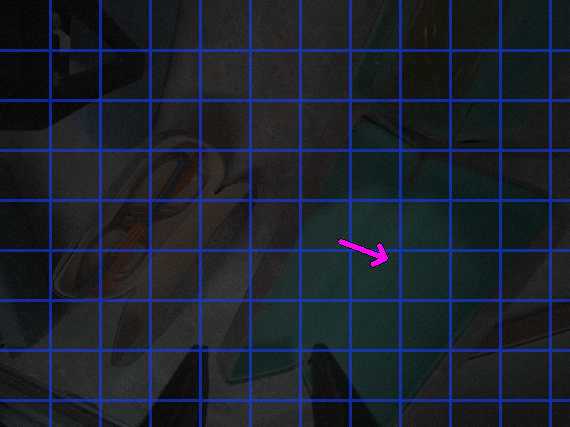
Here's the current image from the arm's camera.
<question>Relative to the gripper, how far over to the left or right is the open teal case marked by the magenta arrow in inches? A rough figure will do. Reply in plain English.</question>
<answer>Maybe 3 in right.</answer>
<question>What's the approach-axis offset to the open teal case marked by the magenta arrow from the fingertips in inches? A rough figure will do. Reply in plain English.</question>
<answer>About 3 in along the axis.</answer>
